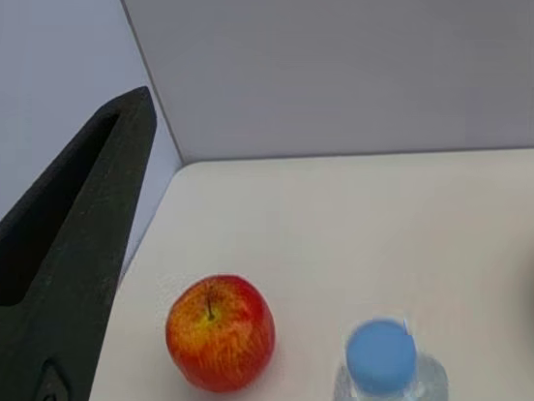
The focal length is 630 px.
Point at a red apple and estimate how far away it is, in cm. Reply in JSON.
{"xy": [219, 325], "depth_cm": 44.3}
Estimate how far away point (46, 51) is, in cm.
50.4
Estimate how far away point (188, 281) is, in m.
0.573
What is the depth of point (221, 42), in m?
0.630
